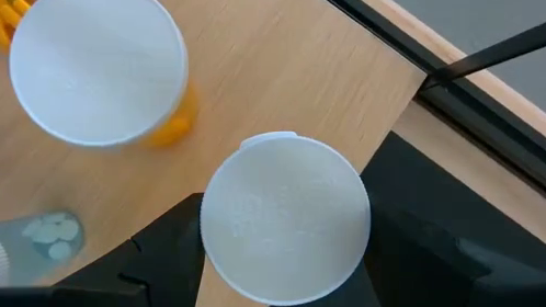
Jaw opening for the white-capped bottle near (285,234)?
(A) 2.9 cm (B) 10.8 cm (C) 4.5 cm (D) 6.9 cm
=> C
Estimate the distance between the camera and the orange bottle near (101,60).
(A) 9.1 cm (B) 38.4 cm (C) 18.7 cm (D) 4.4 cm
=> A
